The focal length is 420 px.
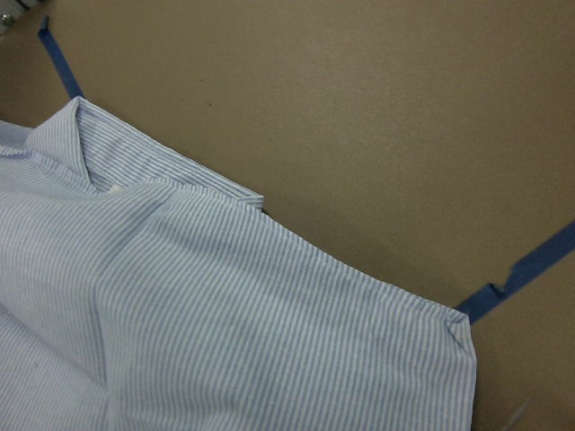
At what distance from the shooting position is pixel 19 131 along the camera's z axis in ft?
0.99

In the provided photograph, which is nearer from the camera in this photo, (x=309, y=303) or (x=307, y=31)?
(x=309, y=303)

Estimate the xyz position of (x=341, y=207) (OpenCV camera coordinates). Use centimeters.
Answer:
(2.8, -0.3, 21.8)

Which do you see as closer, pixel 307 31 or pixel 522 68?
pixel 522 68

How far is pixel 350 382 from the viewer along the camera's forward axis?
171 mm

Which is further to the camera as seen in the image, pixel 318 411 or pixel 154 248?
pixel 154 248

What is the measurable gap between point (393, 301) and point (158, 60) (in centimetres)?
22.5

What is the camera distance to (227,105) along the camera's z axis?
260 millimetres

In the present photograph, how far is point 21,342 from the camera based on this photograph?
0.24m

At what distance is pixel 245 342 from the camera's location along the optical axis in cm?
18.6

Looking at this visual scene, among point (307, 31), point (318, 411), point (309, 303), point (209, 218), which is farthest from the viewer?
point (307, 31)

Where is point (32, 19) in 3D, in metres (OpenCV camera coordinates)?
(-0.207, -0.158, 0.334)

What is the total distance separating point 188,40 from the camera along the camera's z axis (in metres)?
0.29

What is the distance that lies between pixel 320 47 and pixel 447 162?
0.352ft

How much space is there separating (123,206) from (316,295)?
0.11 m

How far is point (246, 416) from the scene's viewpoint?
177 mm

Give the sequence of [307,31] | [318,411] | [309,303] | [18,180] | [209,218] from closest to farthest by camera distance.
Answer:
[318,411] → [309,303] → [209,218] → [307,31] → [18,180]

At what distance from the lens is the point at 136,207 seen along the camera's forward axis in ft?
0.73

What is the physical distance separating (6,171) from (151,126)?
11.2cm

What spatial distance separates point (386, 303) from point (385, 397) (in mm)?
39

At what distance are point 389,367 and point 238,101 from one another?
0.576 feet

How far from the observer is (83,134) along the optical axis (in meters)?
0.28

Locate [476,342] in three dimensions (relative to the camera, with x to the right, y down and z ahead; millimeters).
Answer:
(82, 56, 181)
